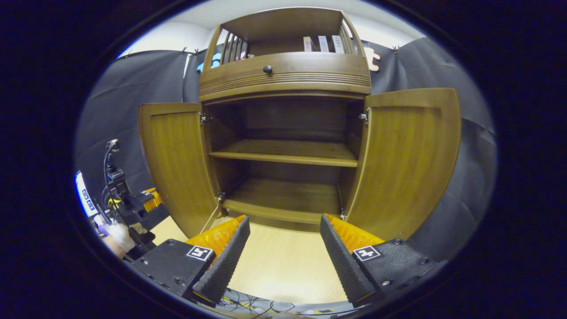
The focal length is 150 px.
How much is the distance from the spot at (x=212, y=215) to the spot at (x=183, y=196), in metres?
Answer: Straight line: 0.19 metres.
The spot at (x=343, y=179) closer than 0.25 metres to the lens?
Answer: no
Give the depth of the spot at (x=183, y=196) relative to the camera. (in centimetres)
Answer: The depth is 35 centimetres.
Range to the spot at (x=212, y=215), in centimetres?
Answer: Depth: 49 centimetres.
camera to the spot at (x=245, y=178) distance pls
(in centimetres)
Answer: Close to 75 centimetres.
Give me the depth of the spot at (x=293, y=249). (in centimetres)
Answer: Around 41 centimetres.
